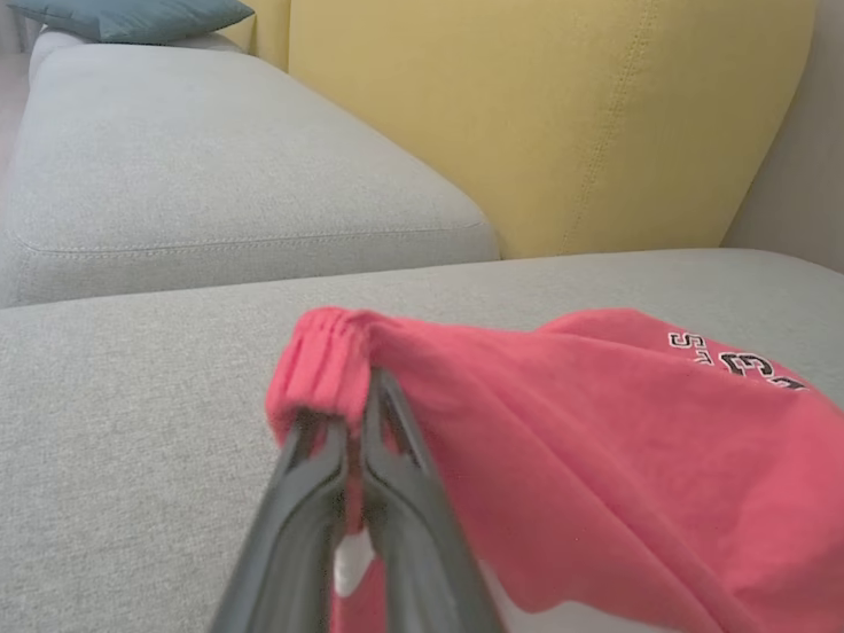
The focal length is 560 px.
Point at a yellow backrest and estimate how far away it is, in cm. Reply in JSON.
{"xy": [562, 44], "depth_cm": 61.6}
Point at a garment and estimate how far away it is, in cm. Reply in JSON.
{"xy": [654, 468], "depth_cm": 15.5}
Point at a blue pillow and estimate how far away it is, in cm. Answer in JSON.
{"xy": [149, 9], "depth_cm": 138.5}
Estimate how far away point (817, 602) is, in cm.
15.3
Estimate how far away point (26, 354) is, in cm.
30.7
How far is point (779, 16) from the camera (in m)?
0.58
